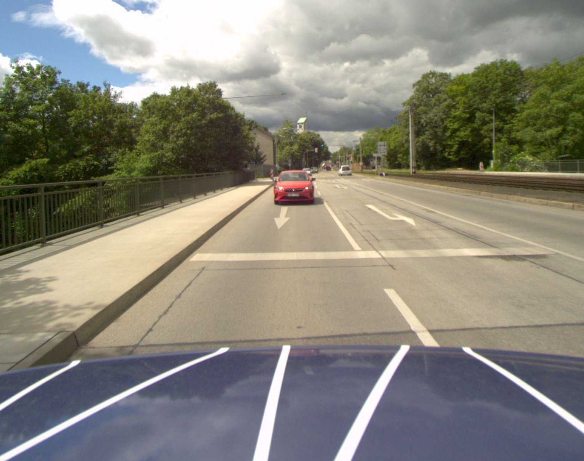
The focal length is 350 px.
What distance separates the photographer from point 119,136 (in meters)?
32.0

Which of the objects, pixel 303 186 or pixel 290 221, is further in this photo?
pixel 303 186

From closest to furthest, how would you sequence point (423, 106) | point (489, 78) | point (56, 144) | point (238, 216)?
point (238, 216), point (56, 144), point (489, 78), point (423, 106)

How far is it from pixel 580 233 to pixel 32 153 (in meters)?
40.4

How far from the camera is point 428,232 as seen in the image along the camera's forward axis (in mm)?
8969

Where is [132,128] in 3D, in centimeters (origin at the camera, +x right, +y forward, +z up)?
(-1651, 3474, 1055)

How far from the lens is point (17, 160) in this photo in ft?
93.6

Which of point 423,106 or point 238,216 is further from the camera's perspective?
point 423,106

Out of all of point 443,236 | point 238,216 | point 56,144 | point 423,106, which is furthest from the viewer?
point 423,106

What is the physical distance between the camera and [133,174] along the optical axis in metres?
25.3

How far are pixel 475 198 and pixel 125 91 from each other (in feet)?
117

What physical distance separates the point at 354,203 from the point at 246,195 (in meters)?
6.53

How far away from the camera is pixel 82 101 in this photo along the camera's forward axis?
32.3 meters

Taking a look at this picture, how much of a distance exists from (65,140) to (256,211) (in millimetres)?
26611

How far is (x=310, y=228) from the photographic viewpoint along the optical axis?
1024cm

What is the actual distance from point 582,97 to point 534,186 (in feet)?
76.5

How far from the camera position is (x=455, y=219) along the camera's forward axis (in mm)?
10849

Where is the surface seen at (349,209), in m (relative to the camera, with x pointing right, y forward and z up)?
(2.28, 13.93, 0.86)

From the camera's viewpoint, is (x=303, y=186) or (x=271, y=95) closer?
(x=303, y=186)

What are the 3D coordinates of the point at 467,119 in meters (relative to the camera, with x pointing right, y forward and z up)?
(29.85, 57.51, 18.75)

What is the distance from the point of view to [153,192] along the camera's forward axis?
1209cm

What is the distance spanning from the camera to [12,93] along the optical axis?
28943mm

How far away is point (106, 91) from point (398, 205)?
34.5m
